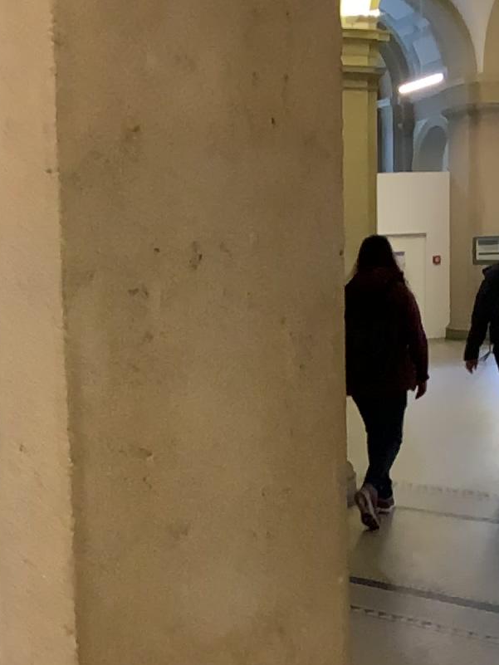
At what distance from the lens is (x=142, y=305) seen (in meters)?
1.73

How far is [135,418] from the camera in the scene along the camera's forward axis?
1726 millimetres

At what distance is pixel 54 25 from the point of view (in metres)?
1.61

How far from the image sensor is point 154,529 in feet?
5.75

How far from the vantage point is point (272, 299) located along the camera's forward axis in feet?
6.13

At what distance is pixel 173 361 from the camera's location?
1.77 meters

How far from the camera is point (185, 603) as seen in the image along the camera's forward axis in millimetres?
1795

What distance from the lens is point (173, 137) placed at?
69.1 inches
